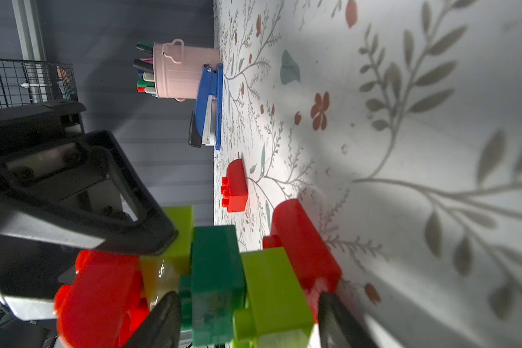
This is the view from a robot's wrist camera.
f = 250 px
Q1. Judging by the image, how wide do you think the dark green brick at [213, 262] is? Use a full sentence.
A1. The width across the dark green brick at [213, 262] works out to 0.019 m.

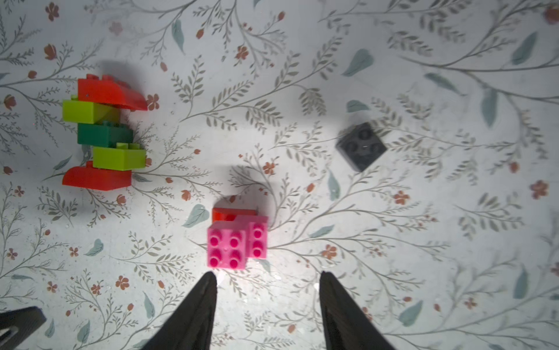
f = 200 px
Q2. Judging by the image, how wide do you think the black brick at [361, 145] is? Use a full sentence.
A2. The width across the black brick at [361, 145] works out to 0.035 m.

